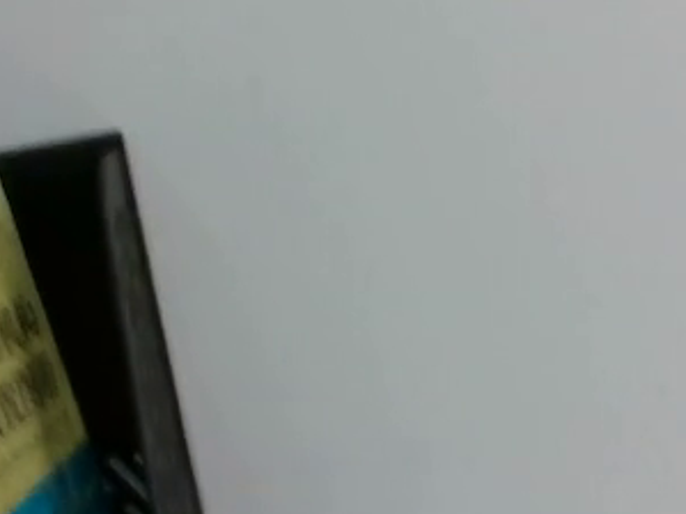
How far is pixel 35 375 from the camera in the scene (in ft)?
1.769

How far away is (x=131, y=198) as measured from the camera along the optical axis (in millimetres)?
570

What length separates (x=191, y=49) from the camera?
561 mm

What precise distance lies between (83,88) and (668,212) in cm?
24.3

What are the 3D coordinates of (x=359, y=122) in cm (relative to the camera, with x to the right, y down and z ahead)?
(0.6, -5.4, 56.9)

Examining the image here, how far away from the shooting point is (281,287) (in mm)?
583

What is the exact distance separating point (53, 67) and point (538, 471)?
0.873 feet

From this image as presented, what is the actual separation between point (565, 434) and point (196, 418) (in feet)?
0.518

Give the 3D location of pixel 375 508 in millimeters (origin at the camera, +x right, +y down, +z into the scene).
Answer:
(14, 110, 605)

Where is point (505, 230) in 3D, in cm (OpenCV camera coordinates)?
(6.7, -1.1, 58.1)

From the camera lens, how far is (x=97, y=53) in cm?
56.0

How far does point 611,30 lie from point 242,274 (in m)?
0.176

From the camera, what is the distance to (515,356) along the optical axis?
593mm

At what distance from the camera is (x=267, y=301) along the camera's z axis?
1.917ft

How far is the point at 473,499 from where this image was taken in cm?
60.5

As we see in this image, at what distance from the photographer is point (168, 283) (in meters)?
0.582

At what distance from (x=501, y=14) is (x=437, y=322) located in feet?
0.418

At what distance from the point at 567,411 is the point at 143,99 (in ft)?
0.727
